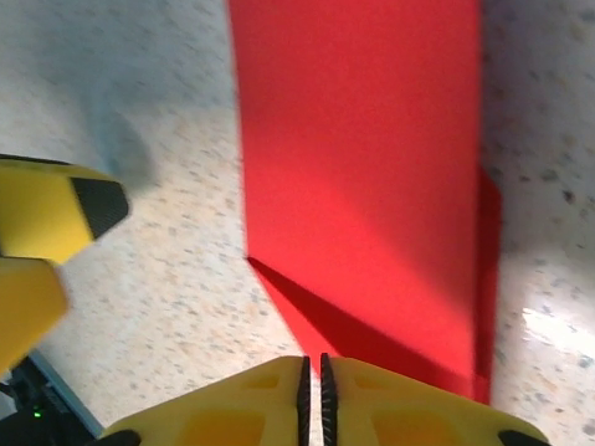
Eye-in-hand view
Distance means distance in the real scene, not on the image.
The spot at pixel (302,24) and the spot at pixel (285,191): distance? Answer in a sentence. It's about 51 mm.
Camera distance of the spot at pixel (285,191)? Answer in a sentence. I'd estimate 155 mm.
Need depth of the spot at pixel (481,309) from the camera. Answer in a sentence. The spot at pixel (481,309) sits about 118 mm away.
